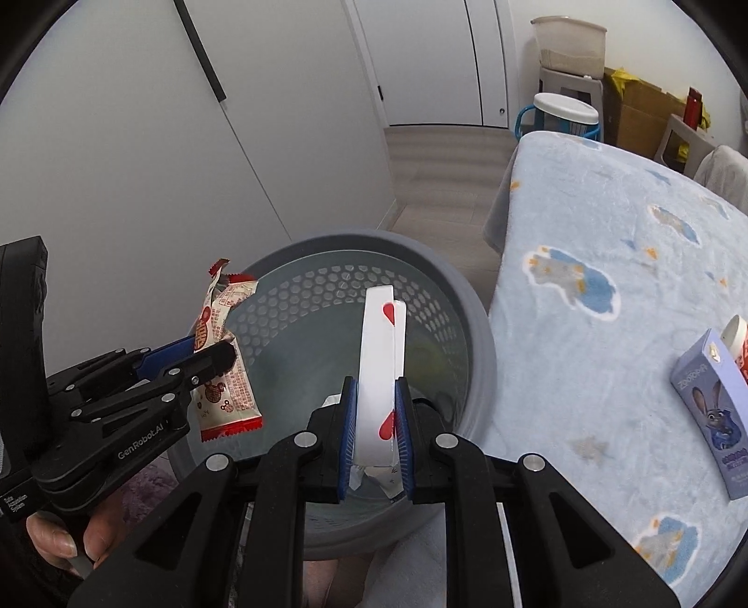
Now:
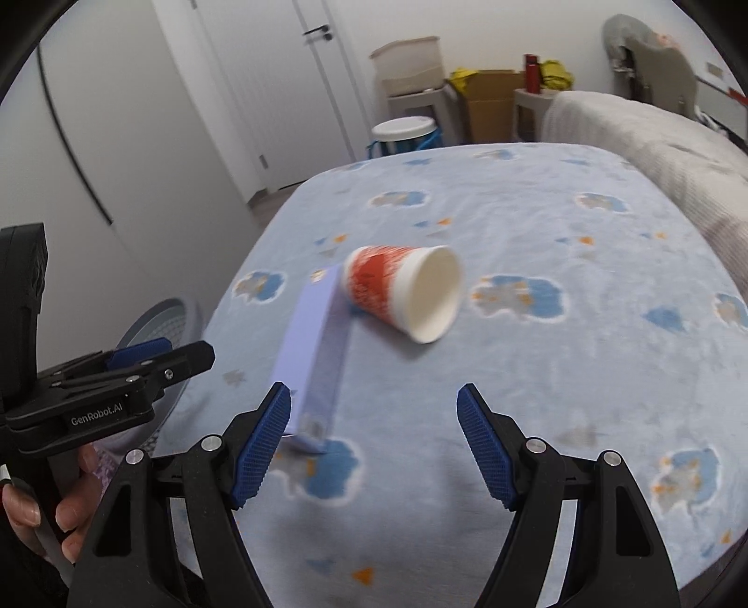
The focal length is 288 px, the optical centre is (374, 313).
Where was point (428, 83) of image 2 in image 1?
[586, 70]
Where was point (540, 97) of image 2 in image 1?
[697, 135]
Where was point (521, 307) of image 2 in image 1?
out of view
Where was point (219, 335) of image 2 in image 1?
[541, 355]
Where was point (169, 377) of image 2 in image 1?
on the gripper
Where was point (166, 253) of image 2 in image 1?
[289, 161]
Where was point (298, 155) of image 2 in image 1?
[421, 96]
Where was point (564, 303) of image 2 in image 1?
out of view
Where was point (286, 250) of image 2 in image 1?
[588, 234]
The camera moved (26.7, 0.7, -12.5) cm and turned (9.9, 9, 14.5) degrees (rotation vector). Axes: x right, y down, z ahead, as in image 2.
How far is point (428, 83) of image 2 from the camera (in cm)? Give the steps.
Match in image 1: (586, 70)
Lens distortion: too large to triangulate
Depth by eye: about 104.0 cm
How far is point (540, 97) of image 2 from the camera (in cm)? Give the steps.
Match in image 1: (697, 135)
Lens distortion: too large to triangulate
Depth by eye: about 71.6 cm
